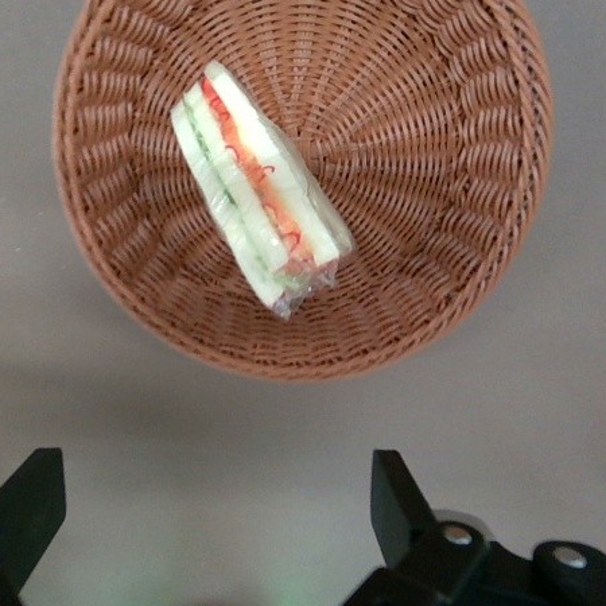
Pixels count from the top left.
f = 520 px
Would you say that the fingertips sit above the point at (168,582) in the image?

yes

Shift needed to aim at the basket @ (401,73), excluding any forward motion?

10.1cm right, 15.8cm up

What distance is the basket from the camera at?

about 32.3cm

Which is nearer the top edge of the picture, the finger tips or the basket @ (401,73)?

the basket @ (401,73)

